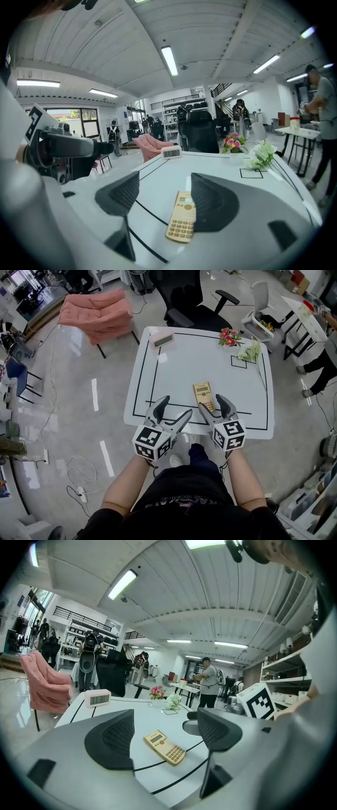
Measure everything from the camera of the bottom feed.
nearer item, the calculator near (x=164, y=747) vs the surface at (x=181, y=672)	calculator near (x=164, y=747)
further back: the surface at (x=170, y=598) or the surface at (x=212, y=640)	surface at (x=212, y=640)
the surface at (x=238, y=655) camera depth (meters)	3.76
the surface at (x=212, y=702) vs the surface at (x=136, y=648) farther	surface at (x=136, y=648)
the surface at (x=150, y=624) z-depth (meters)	3.22
